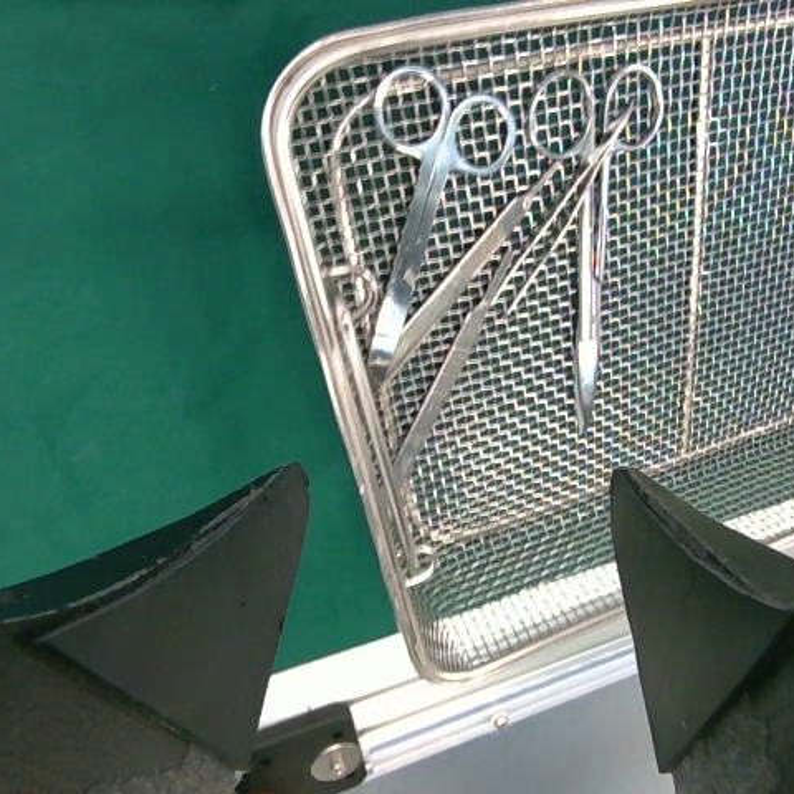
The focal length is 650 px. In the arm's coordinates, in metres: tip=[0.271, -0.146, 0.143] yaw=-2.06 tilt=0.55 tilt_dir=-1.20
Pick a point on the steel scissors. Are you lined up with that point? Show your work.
Steel scissors: at (440, 157)
Where the gripper would land: (356, 313)
Error right in the picture: about 0.035 m
Error up in the picture: about 0.055 m
Picture right, in the arm's axes = (cos(yaw), sin(yaw)) = (cos(-2.06), sin(-2.06)) = (-0.470, -0.883)
Picture up, in the arm's axes = (-sin(yaw), cos(yaw)) = (0.883, -0.470)
Move = error right * picture right + error up * picture up = 0.035 * (-0.470, -0.883) + 0.055 * (0.883, -0.470) = (0.032, -0.057) m
Target = tip + move = (0.271, -0.146) + (0.032, -0.057) = (0.303, -0.203) m
Distance to move = sqrt(0.032^2 + (-0.057)^2) = 0.065 m
Lined up (within 0.02 m)? 0.065 >= 0.02, so no
